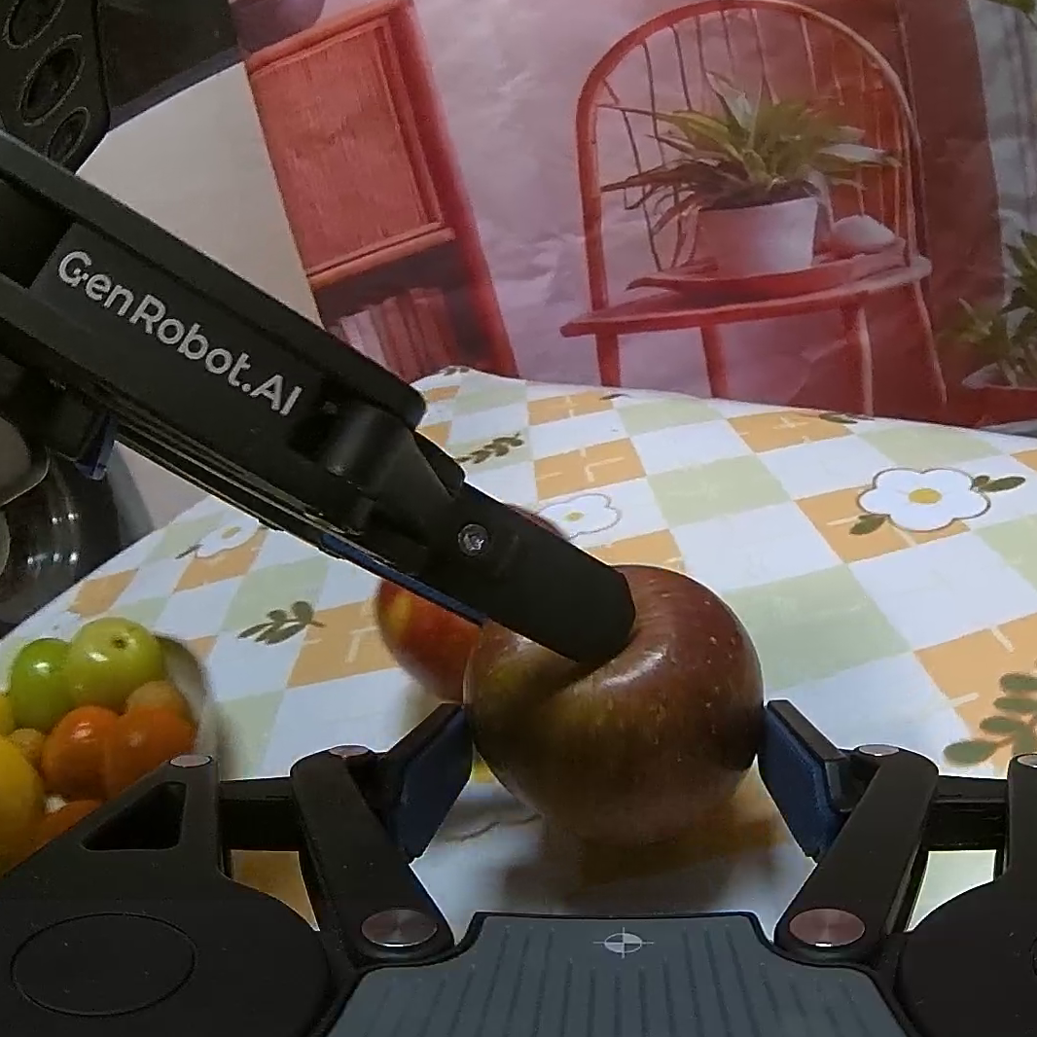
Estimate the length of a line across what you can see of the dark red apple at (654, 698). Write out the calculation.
Actual size ≈ 5.4 cm
Opposite edges: (491, 768), (756, 656)
Size in pixels = √((756 - 491)² + (768 - 656)²) = 288 px
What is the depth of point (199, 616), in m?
0.33
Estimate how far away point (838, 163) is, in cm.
73.1
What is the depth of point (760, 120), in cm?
70.1
